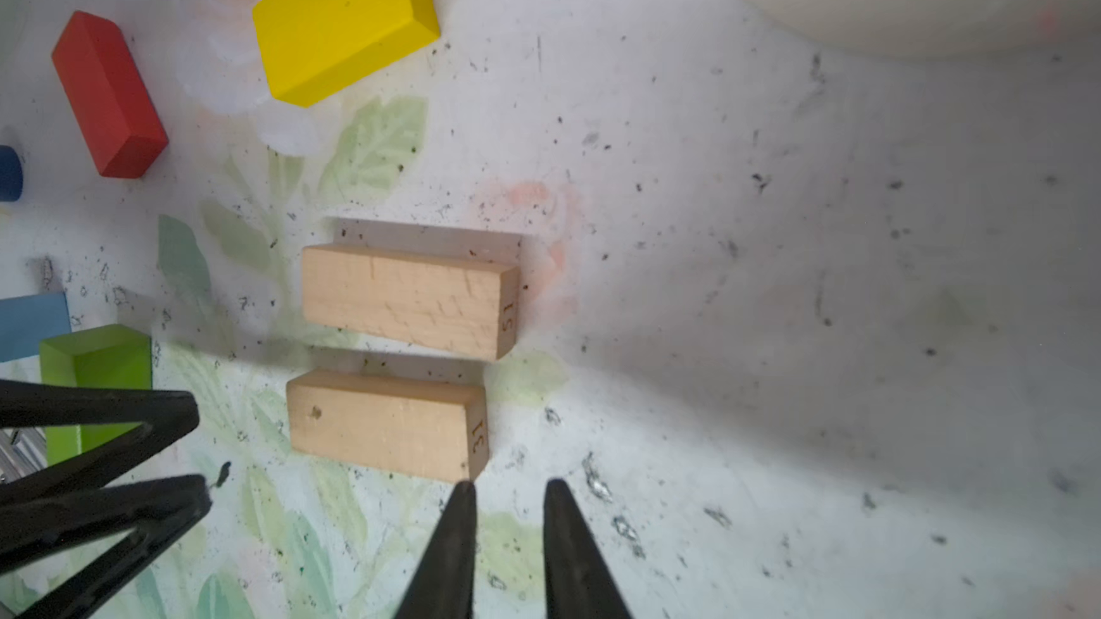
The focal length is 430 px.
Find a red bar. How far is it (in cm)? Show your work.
Position in the image: (110, 97)
Edges: (72, 109), (142, 80)
Size in pixels = sqrt((142 - 72)^2 + (109 - 80)^2) = 76 px
True size ≈ 3.2 cm
Distance from the camera = focal length * true size / size in pixels = 430 * 3.2 / 76 = 18.1 cm
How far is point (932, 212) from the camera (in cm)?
9.4
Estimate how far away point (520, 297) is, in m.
0.133
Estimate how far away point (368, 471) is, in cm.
16.4
